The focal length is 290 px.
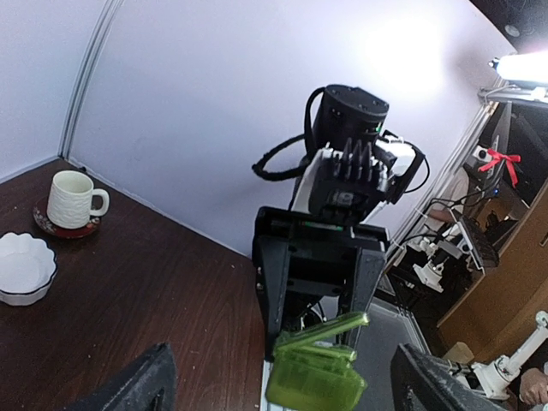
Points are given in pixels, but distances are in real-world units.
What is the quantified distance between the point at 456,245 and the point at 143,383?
935mm

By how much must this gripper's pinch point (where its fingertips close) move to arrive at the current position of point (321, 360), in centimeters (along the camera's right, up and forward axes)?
(1.4, -0.3, 0.7)

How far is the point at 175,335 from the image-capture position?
1.457 feet

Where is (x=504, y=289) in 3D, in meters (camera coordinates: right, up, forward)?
(2.135, -0.722, 2.127)

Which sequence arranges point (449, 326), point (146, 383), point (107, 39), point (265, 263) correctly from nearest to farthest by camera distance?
point (146, 383) < point (265, 263) < point (107, 39) < point (449, 326)

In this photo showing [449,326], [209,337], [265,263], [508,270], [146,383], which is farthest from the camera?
[449,326]

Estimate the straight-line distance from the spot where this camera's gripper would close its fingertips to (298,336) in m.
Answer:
0.017

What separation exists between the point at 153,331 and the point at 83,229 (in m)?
0.264

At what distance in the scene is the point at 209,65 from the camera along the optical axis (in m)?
0.640

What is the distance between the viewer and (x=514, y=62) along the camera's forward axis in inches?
17.07

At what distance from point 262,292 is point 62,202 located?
47.6 centimetres

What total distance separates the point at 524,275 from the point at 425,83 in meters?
2.462

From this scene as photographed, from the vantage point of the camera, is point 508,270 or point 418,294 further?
point 508,270

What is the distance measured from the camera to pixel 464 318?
244.6 cm

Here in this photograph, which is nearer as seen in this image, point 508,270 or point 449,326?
point 508,270

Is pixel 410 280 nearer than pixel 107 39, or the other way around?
pixel 107 39

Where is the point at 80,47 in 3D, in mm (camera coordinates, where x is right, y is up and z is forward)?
(-537, 446, 554)

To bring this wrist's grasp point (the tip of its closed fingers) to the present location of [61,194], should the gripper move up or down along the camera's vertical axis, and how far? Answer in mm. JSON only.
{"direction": "up", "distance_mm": 90}

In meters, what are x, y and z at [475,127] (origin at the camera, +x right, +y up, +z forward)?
(0.539, 0.242, 0.652)

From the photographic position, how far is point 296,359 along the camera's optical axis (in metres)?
0.101

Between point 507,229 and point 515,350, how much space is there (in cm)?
133.2

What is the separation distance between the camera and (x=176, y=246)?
65.1 centimetres

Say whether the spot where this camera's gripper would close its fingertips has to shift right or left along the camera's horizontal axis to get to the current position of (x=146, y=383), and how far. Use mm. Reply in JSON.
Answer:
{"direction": "left", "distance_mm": 43}

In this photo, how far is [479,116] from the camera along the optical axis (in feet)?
2.106

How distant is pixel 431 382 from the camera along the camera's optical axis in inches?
2.61

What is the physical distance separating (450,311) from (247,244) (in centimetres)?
287.8

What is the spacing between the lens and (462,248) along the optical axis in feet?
2.565
